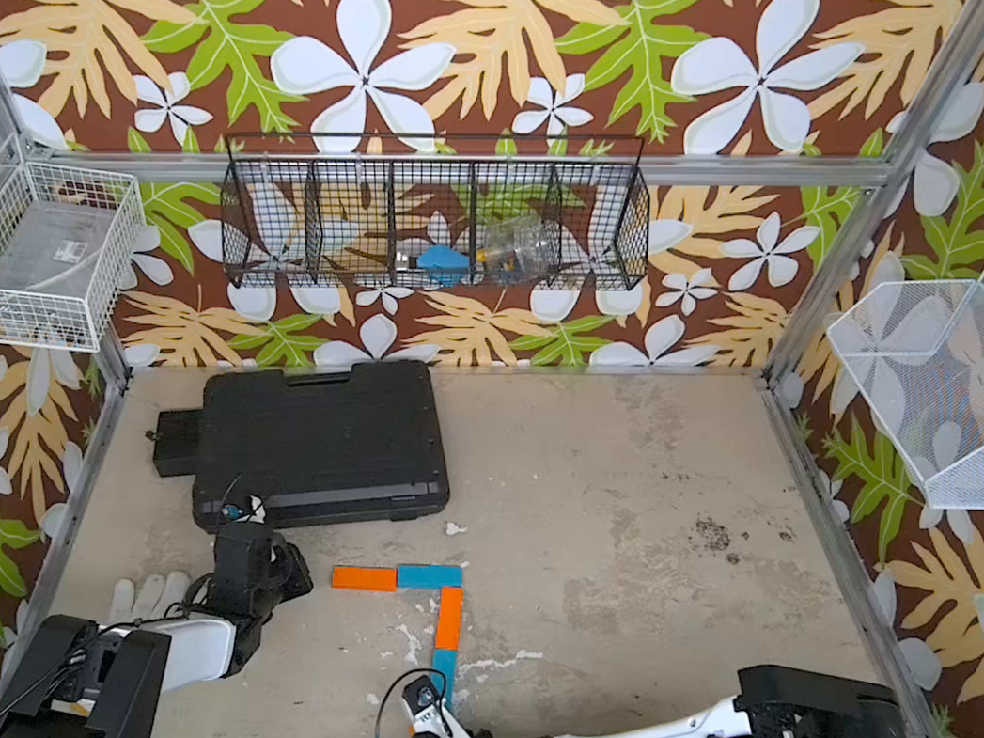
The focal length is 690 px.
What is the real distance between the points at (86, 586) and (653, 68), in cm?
102.3
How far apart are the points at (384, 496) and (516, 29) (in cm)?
62.0
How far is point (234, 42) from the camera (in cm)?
84.3
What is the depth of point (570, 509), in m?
1.052
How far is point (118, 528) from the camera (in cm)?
102.6
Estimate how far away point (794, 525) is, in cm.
103.6
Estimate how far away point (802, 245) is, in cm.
107.7
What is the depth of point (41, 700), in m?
0.465
